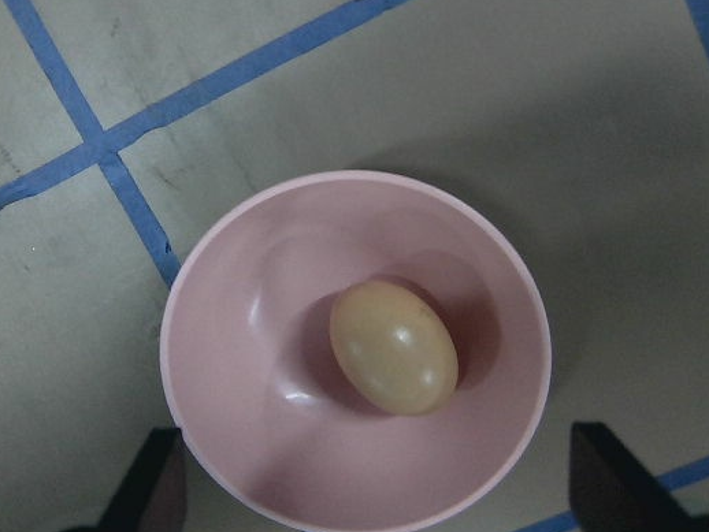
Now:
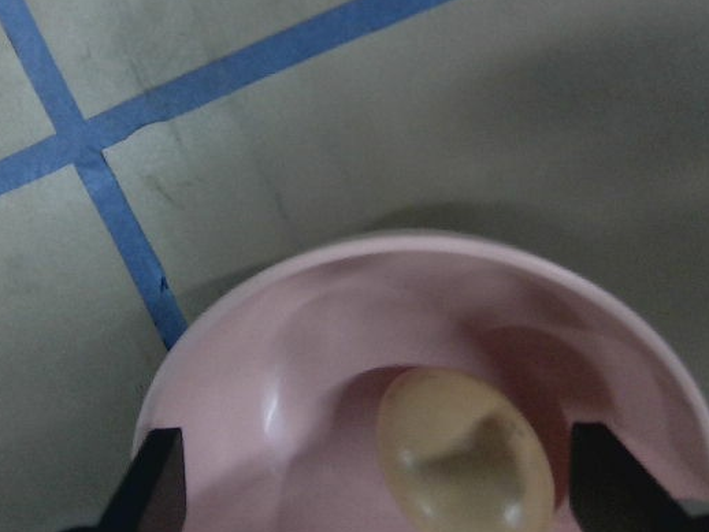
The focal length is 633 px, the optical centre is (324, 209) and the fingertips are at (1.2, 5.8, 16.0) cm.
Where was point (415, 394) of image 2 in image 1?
[354, 299]
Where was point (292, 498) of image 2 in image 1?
[275, 397]
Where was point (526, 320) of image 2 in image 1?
[427, 244]
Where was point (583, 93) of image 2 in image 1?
[449, 85]
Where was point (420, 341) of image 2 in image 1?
[358, 271]
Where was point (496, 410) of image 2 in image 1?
[409, 301]
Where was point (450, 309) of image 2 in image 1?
[375, 243]
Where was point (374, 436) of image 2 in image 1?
[330, 339]
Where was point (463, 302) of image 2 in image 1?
[383, 237]
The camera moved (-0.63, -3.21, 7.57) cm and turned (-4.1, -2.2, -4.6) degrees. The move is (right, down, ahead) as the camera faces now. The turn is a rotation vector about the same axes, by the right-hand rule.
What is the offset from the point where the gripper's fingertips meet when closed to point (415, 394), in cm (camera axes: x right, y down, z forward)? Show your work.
In image 1: (354, 299)
Lens distortion: small
Without the rotation = (354, 299) rotated by (4.1, 2.2, 4.6) degrees = (373, 256)
Shift in y = 256 − 394 = -138 px
Pixels from centre = 256 − 209 = 47 px
Depth = (focal length × move down − pixels from centre × move ahead) / shift = (633 × (-3.21) − 47 × 7.57) / (-138) = (-2031.93 − 355.79) / (-138) = -2387.72 / (-138) = 17.3 cm
Right of the camera = (x − centre x) × depth / focal length = (415 − 324) × 17.3 / 633 = 2.5 cm
Down from the camera = (y − centre y) × depth / focal length = (394 − 209) × 17.3 / 633 = 5.1 cm
Offset = (right, down, depth) − fingertips = (2.5, 5.1, 17.3) − (1.2, 5.8, 16.0) = (1.3, -0.7, 1.3) cm
Would closing now pinch that exact spot? maybe
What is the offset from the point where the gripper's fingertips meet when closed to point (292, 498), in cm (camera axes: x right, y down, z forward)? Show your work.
In image 1: (275, 397)
Lens distortion: small
Without the rotation = (275, 397) rotated by (4.1, 2.2, 4.6) degrees = (287, 345)
Shift in y = 345 − 498 = -153 px
Pixels from centre = 345 − 209 = 136 px
Depth = (focal length × move down − pixels from centre × move ahead) / shift = (633 × (-3.21) − 136 × 7.57) / (-153) = (-2031.93 − 1029.52) / (-153) = -3061.45 / (-153) = 20.0 cm
Right of the camera = (x − centre x) × depth / focal length = (292 − 324) × 20.0 / 633 = -1.0 cm
Down from the camera = (y − centre y) × depth / focal length = (498 − 209) × 20.0 / 633 = 9.1 cm
Offset = (right, down, depth) − fingertips = (-1.0, 9.1, 20.0) − (1.2, 5.8, 16.0) = (-2.2, 3.3, 4.0) cm
Would closing now pinch that exact spot? no
